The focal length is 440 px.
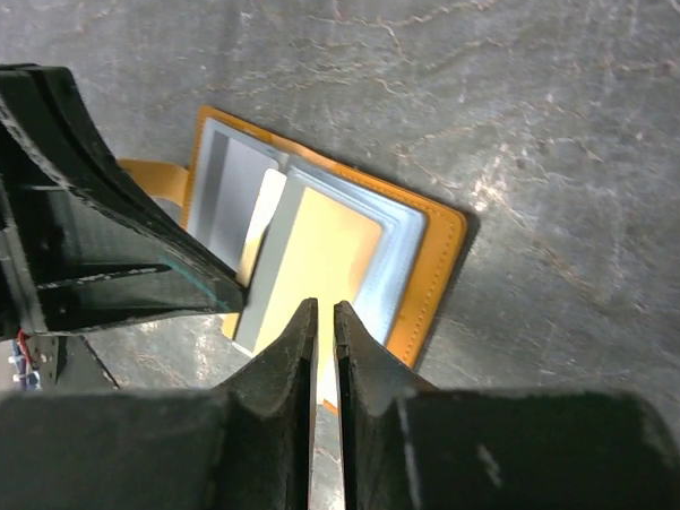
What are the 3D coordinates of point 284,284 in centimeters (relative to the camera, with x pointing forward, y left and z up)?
(18.6, 2.3, -1.2)

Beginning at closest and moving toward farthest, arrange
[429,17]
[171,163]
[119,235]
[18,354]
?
[429,17]
[119,235]
[171,163]
[18,354]

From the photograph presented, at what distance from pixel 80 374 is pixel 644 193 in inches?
17.02

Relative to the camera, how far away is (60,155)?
0.157 metres

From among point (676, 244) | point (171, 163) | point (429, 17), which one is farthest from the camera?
point (171, 163)

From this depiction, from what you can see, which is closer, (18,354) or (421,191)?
(421,191)

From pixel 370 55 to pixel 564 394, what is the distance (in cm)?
15.9

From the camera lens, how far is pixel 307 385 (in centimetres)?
8.3

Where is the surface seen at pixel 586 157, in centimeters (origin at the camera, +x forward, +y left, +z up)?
(12.7, -7.0, 2.8)

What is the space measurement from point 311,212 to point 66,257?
0.336 ft

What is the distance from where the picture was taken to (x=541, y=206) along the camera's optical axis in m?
0.136

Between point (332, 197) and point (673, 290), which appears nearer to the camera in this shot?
point (673, 290)

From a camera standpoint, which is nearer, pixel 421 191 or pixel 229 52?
pixel 421 191

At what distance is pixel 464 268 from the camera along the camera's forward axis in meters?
0.154

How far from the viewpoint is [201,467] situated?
0.030 metres

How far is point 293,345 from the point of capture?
102 mm

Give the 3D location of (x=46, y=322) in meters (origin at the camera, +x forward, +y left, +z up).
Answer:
(0.174, 0.118, -0.027)

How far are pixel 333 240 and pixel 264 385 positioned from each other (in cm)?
9.7

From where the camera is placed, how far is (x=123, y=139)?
0.968ft

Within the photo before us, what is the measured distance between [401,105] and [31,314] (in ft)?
0.541

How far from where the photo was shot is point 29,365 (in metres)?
0.459

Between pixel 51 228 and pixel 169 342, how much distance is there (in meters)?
0.133

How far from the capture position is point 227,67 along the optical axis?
0.220 m
